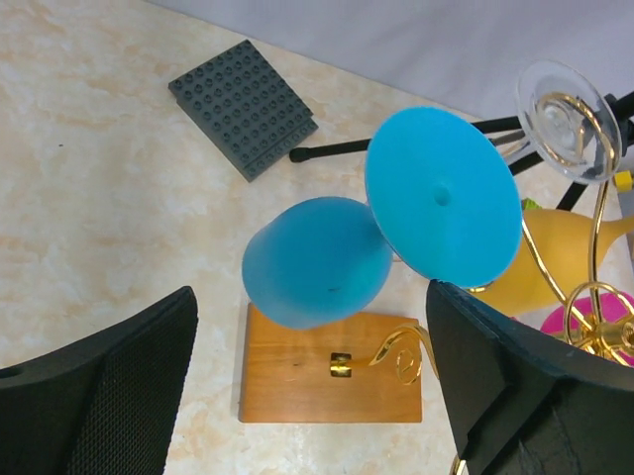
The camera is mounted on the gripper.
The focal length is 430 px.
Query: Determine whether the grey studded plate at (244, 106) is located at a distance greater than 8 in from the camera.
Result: yes
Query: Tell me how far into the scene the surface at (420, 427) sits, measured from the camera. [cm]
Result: 50.9 cm
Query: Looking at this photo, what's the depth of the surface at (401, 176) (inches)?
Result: 6.3 in
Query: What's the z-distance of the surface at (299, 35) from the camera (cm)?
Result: 56.8 cm
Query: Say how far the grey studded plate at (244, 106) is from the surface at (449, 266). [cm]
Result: 41.5 cm
